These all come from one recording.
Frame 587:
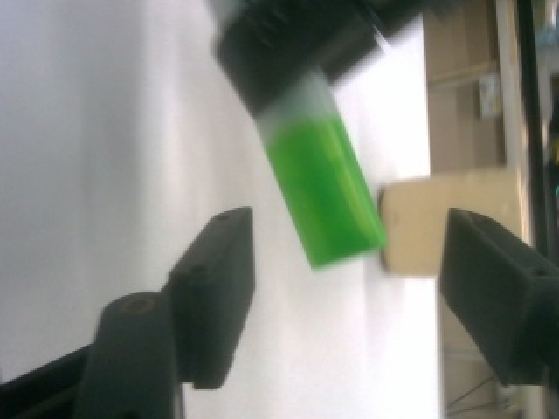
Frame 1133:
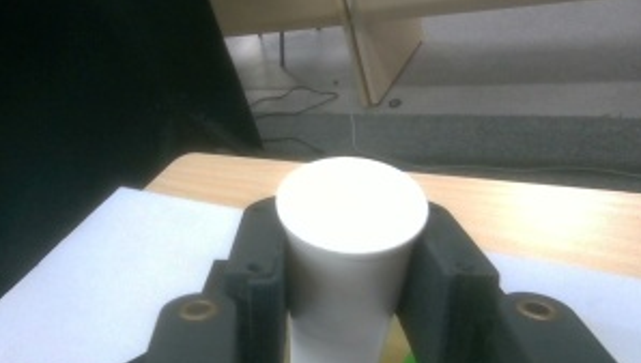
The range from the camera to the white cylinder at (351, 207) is 9.0 cm.
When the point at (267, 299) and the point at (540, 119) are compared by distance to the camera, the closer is the point at (267, 299).
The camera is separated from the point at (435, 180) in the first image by 29.3 cm.
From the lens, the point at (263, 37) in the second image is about 280.2 cm away.
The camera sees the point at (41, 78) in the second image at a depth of 110.1 cm.
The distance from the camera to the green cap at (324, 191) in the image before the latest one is 10.3 cm.
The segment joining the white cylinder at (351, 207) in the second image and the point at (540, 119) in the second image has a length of 159.5 cm.
